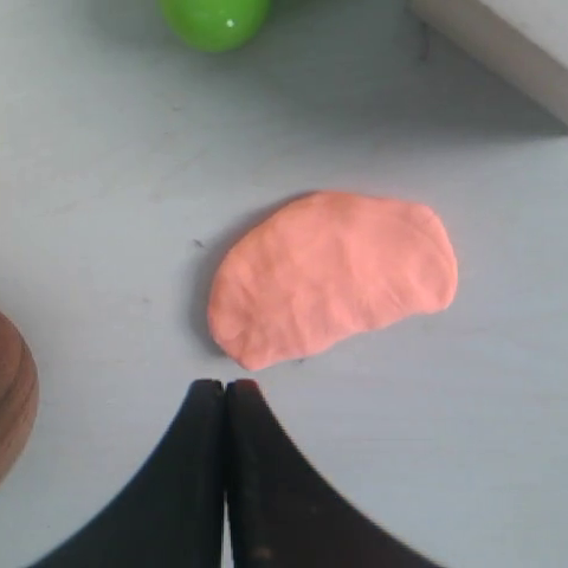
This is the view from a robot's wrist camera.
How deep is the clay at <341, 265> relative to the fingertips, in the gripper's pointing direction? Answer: 6.0cm
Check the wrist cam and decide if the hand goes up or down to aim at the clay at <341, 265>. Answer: Up
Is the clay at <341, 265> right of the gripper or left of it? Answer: Right
